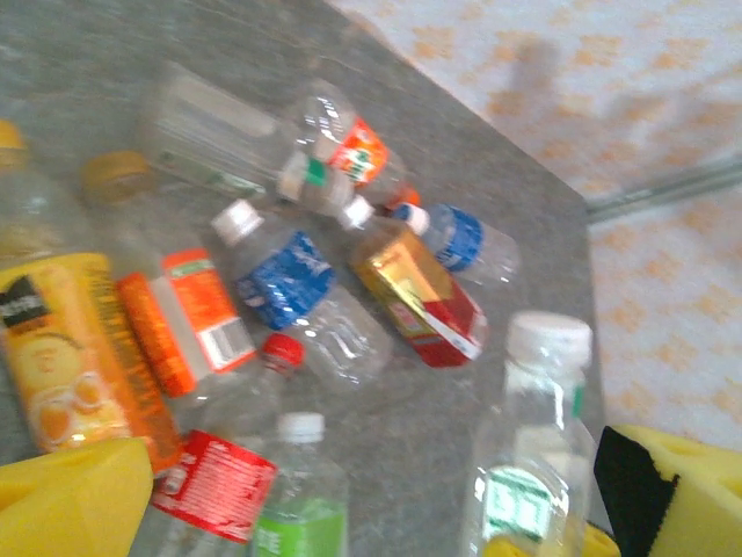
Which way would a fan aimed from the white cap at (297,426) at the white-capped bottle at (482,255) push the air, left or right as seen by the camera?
Right
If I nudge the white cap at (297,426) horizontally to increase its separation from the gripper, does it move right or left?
Left
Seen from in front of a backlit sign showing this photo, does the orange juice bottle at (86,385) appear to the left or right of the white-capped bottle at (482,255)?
Left
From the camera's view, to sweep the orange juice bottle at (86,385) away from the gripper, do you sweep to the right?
No
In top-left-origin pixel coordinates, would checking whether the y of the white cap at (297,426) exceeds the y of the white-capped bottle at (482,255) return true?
Yes
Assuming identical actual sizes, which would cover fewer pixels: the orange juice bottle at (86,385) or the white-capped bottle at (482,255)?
The white-capped bottle
